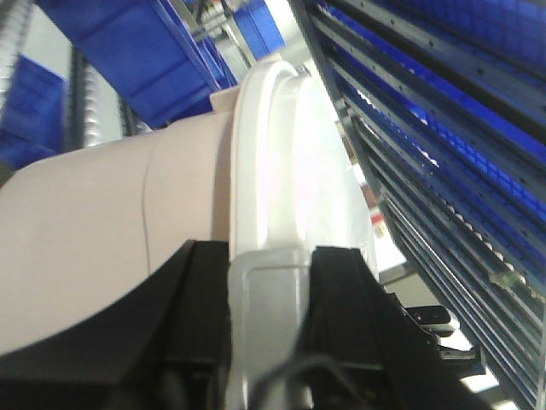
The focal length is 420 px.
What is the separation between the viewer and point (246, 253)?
0.112m

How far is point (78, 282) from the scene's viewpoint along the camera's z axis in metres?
0.169

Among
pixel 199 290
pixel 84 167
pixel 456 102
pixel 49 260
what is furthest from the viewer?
pixel 456 102

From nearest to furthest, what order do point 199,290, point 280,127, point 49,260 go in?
point 199,290 → point 280,127 → point 49,260

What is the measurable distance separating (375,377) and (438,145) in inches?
36.15

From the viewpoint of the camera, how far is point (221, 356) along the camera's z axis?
0.259ft

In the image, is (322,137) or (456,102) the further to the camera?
(456,102)

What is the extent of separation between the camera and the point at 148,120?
0.827m

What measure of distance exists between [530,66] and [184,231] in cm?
54.0

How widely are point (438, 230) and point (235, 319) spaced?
51.83 inches

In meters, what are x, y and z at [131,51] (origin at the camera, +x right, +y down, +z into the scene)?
(-0.233, -0.239, 0.760)

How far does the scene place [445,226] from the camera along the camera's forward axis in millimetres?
1205

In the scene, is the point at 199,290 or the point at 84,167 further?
the point at 84,167

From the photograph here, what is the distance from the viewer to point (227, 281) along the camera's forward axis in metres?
0.099

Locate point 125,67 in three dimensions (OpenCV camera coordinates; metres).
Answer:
(-0.247, -0.213, 0.770)

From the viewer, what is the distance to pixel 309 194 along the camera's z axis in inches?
5.83

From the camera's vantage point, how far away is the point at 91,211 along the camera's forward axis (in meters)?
0.167

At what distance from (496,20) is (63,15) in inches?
25.75

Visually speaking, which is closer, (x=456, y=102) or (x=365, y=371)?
(x=365, y=371)

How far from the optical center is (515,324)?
1.102 metres

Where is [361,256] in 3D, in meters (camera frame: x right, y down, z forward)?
(0.026, 0.019, 0.109)

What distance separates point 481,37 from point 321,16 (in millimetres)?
671

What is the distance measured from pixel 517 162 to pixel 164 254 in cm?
63.2
